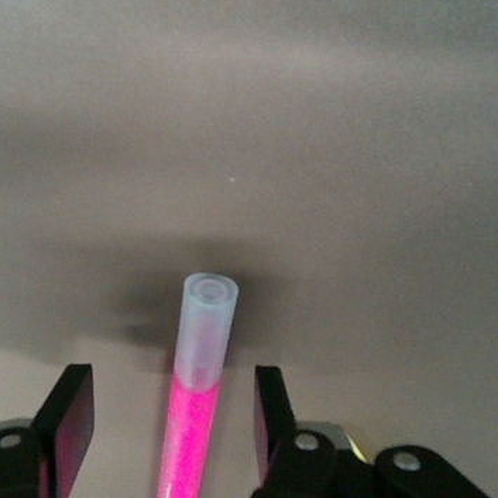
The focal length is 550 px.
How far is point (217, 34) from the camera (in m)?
0.124
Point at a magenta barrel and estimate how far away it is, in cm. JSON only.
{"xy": [188, 459], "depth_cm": 18.7}
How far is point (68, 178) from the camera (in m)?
0.144
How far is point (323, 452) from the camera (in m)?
0.112
